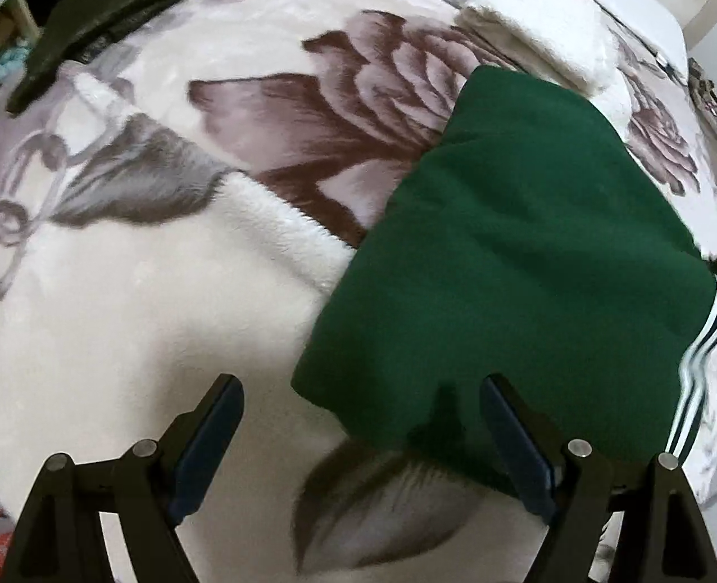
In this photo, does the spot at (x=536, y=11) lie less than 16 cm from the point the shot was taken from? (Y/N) N
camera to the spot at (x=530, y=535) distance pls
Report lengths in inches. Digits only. 8.8
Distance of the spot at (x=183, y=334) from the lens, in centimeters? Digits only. 21.5
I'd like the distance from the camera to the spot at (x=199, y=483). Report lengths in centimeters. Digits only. 7.3
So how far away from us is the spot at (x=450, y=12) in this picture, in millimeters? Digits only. 367
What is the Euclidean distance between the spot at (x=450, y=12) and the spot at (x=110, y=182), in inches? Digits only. 19.0
